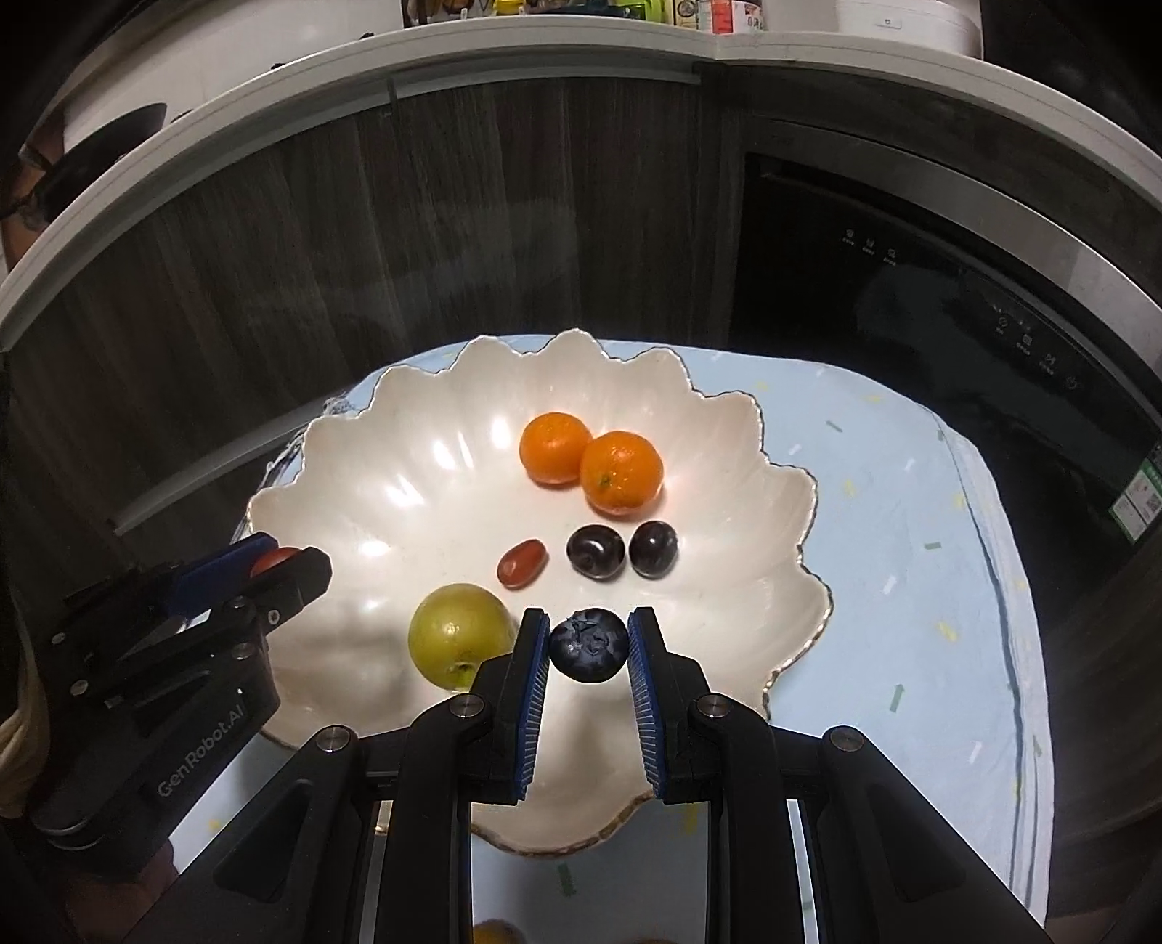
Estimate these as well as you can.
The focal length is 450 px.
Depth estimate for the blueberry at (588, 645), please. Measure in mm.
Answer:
111 mm
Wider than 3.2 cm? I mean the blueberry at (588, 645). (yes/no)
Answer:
no
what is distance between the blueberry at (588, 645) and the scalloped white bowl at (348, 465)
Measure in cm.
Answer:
21.2 cm
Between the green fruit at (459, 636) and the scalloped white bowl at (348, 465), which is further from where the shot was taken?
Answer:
the scalloped white bowl
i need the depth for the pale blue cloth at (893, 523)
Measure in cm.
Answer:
24.3 cm
